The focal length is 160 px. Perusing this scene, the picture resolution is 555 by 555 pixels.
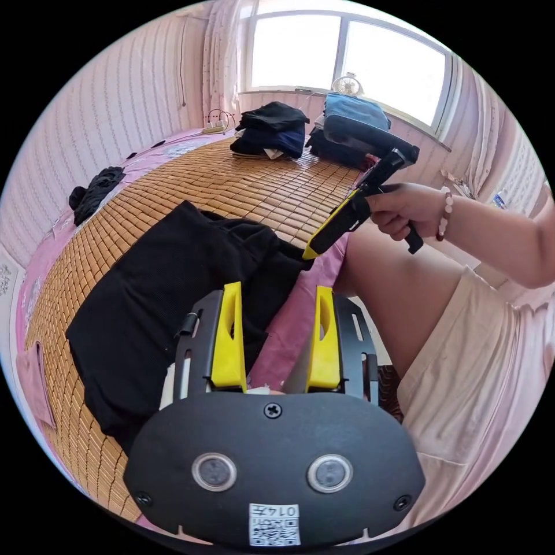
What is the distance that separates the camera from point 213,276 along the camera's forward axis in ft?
0.72

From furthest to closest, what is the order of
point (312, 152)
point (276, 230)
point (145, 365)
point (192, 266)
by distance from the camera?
1. point (312, 152)
2. point (276, 230)
3. point (192, 266)
4. point (145, 365)

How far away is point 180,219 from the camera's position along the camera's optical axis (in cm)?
26.7

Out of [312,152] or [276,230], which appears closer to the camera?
[276,230]

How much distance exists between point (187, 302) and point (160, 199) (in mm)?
390

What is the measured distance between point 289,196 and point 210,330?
1.270 feet

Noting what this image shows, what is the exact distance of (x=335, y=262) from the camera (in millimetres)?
319

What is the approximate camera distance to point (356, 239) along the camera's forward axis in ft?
1.05

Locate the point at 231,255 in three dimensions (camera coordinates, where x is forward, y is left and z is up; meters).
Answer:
(0.224, 0.068, 0.040)

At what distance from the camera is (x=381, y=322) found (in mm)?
236

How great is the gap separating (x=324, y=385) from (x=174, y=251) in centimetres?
28.0

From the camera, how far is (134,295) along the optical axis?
0.646 ft

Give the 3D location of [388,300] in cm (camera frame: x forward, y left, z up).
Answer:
(22.2, -17.1, -2.7)

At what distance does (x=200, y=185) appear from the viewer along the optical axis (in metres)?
0.40

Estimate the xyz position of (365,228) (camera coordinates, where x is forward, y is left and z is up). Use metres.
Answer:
(0.313, -0.184, 0.118)

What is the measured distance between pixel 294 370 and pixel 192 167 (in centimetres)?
71.5

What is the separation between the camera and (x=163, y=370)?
0.539ft

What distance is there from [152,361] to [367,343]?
248mm

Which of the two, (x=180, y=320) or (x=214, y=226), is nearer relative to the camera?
(x=180, y=320)

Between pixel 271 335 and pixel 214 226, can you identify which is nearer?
pixel 271 335

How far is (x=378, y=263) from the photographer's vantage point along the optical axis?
25.2cm

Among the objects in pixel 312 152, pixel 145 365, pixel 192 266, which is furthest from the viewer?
pixel 312 152

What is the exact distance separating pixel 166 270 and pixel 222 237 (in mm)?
106
